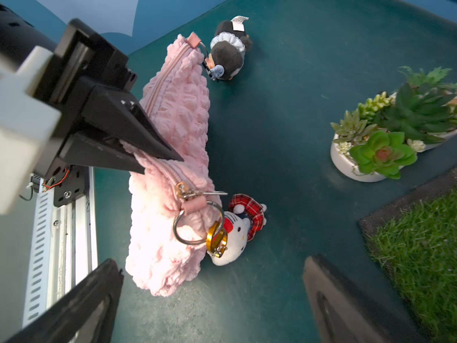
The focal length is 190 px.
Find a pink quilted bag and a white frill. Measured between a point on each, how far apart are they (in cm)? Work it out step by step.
Pink quilted bag: at (176, 124), depth ≈ 21.2 cm
White frill: at (228, 39), depth ≈ 38.2 cm
Gap across the image ≈ 20.3 cm
Depth gap = 38.2 − 21.2 = 17.0 cm
Total distance = √(gap across the image² + depth gap²) = √(20.3² + 17.0²) = 26.5 cm
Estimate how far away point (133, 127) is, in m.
0.13
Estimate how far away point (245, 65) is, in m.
0.42
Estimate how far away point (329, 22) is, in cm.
41.8
